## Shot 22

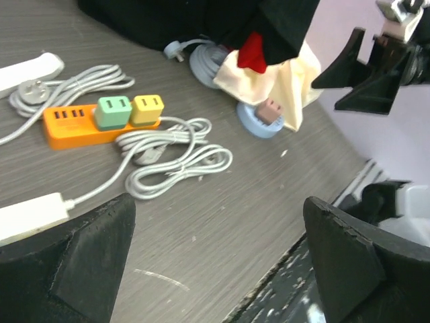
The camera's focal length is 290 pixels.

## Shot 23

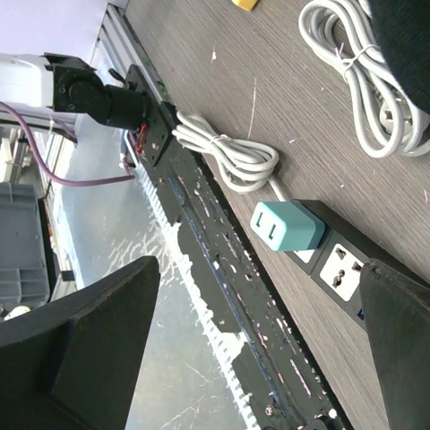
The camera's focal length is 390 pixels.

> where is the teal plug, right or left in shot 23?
right
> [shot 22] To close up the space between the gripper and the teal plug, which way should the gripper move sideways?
left
